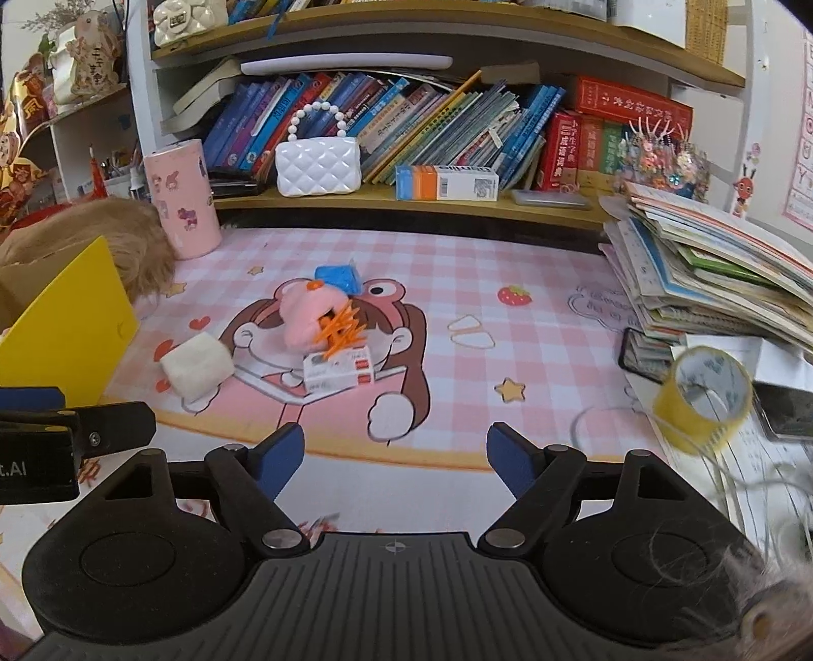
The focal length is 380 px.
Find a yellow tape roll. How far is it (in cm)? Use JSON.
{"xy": [704, 398], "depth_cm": 25.1}
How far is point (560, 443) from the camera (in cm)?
24.5
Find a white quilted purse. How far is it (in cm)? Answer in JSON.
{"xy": [314, 166], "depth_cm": 49.8}
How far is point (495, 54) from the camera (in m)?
0.46
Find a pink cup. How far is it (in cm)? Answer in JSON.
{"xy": [176, 171], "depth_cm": 39.9}
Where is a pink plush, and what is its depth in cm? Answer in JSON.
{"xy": [306, 301], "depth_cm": 30.2}
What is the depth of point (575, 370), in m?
0.30
